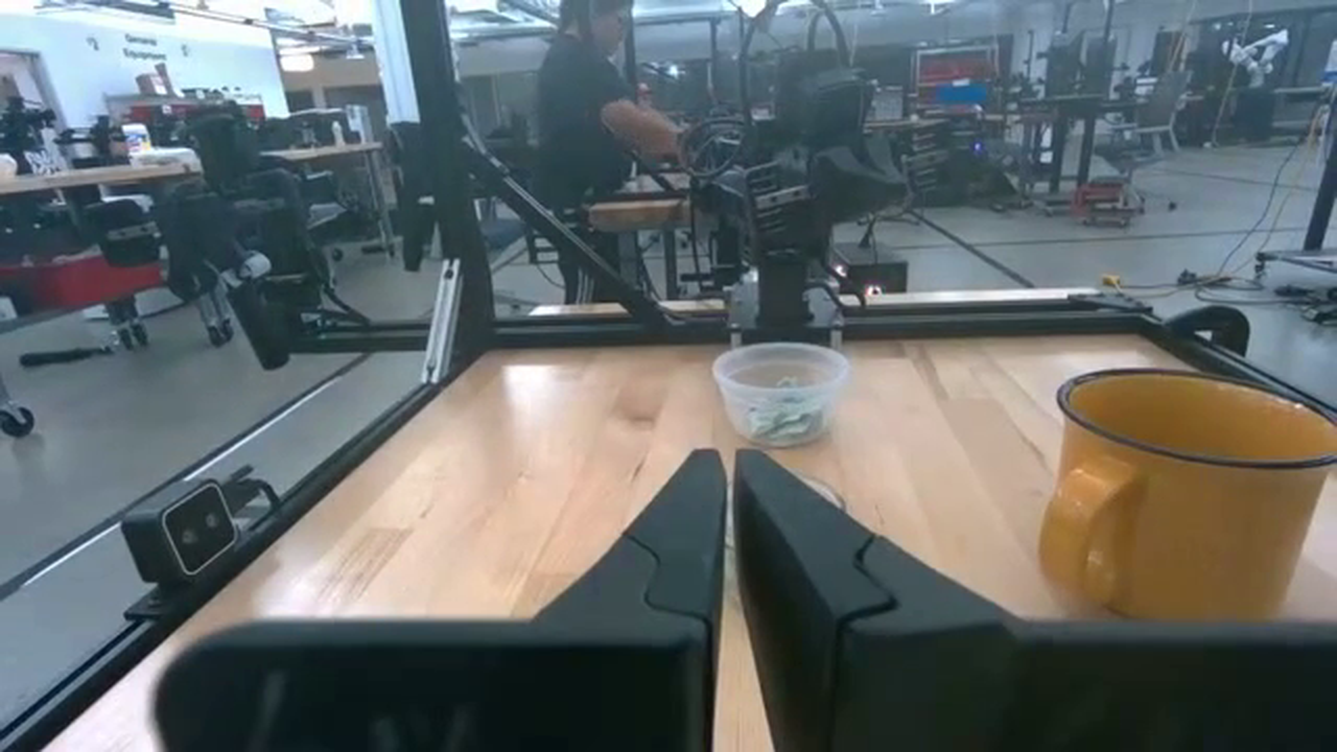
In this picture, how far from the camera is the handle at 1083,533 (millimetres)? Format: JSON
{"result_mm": 290}
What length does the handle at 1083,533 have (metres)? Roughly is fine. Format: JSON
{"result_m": 0.06}
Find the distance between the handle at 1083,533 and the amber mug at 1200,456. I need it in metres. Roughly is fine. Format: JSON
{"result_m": 0.05}
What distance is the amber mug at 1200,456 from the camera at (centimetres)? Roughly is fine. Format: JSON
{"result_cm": 28}
